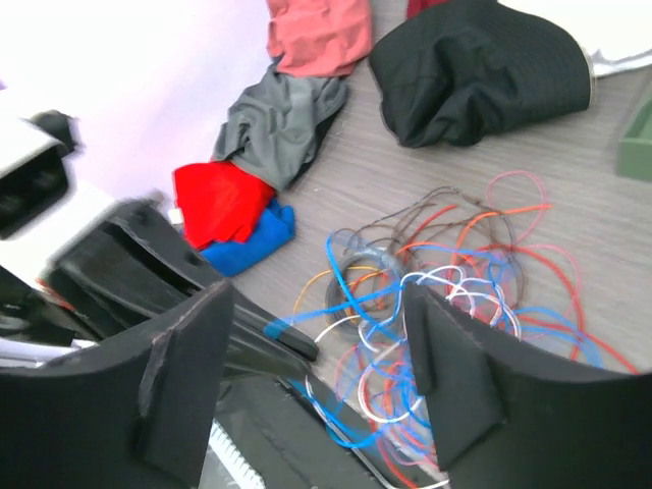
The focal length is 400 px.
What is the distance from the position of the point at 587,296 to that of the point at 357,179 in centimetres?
32.4

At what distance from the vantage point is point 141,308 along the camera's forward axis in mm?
186

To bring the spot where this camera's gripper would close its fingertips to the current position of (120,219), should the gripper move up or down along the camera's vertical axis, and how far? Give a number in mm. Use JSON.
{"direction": "up", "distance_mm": 30}

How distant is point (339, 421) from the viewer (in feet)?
1.55

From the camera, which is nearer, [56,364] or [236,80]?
[56,364]

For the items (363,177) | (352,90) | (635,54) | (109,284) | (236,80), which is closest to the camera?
(109,284)

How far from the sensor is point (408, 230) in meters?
0.51

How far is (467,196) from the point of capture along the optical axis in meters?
0.48

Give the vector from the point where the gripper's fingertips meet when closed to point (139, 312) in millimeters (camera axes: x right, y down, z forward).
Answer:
(-88, 15, 41)

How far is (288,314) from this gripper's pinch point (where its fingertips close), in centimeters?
42.0

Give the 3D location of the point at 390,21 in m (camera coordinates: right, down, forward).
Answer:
(0.106, -0.374, 0.666)

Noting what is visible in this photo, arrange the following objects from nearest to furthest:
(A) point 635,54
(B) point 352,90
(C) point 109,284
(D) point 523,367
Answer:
(D) point 523,367, (C) point 109,284, (A) point 635,54, (B) point 352,90

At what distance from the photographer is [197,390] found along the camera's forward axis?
102 millimetres

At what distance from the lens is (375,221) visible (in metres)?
0.54

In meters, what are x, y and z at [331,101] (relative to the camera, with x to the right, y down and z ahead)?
(0.006, -0.225, 0.628)

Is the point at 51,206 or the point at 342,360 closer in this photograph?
the point at 51,206

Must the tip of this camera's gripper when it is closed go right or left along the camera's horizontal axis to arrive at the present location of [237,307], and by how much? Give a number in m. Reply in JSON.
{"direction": "left", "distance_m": 0.041}

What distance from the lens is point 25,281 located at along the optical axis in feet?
0.73

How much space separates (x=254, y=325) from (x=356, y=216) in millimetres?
380

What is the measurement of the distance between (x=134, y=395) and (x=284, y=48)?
67.6 centimetres

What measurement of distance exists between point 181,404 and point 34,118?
0.16 metres

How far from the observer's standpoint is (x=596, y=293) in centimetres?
37.9

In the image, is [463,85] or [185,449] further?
[463,85]

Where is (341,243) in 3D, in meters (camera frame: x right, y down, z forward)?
(0.020, 0.000, 0.555)

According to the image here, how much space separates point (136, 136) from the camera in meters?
0.73

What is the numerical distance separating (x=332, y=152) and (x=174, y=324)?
55.8cm

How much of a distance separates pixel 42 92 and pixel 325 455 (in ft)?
2.18
